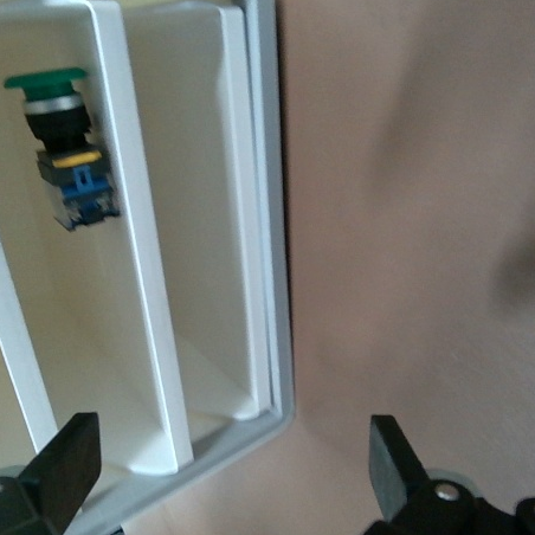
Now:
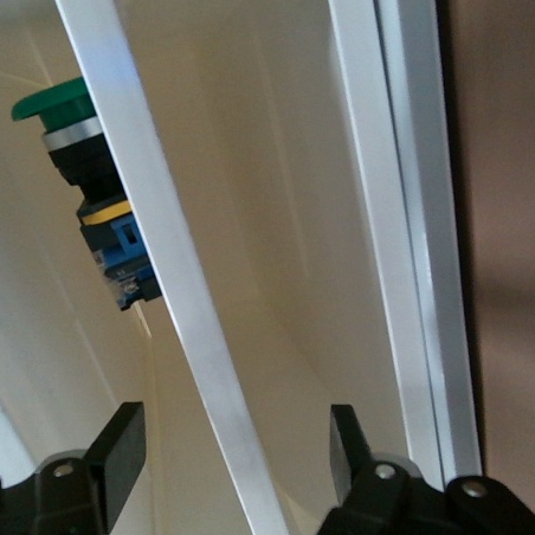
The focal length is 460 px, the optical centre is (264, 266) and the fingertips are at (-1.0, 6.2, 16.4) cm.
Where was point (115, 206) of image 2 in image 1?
[80, 156]
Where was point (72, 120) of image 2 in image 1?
[52, 95]
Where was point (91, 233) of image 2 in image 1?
[57, 173]
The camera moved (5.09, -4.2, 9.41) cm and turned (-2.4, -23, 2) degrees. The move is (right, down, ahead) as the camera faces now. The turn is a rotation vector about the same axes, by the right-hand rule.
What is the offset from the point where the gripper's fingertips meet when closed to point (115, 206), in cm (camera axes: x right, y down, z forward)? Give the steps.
Match in image 1: (80, 156)
Lens distortion: small
Without the rotation = (80, 156) rotated by (2.4, 23, -2) degrees = (269, 147)
Disparity in x = 269 - 115 = 154 px
Pixels from centre = 269 - 264 = 5 px
Depth = (focal length × move right - pixels from centre × move ahead) / disparity = (460 × 5.09 - 5 × 9.41) / 154 = (2341.4 - 47.05) / 154 = 2294.35 / 154 = 14.9 cm
Right of the camera = (x - centre x) × depth / focal length = (115 - 264) × 14.9 / 460 = -4.8 cm
Down from the camera = (y - centre y) × depth / focal length = (206 - 266) × 14.9 / 460 = -1.9 cm
From the fingertips = (right, down, depth) - fingertips = (-4.8, -1.9, 14.9) - (-1.0, 6.2, 16.4) = (-3.8, -8.1, -1.5) cm
Between the fingers? no
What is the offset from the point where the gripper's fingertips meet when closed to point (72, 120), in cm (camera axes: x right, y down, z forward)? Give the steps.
Match in image 1: (52, 95)
Lens distortion: small
Without the rotation = (52, 95) rotated by (2.4, 23, -2) degrees = (243, 94)
Disparity in x = 243 - 72 = 171 px
Pixels from centre = 243 - 264 = -21 px
Depth = (focal length × move right - pixels from centre × move ahead) / disparity = (460 × 5.09 - (-21) × 9.41) / 171 = (2341.4 - (-197.61)) / 171 = 2539.01 / 171 = 14.8 cm
Right of the camera = (x - centre x) × depth / focal length = (72 - 264) × 14.8 / 460 = -6.2 cm
Down from the camera = (y - centre y) × depth / focal length = (120 - 266) × 14.8 / 460 = -4.7 cm
From the fingertips = (right, down, depth) - fingertips = (-6.2, -4.7, 14.8) - (-1.0, 6.2, 16.4) = (-5.2, -10.9, -1.6) cm
Between the fingers? no
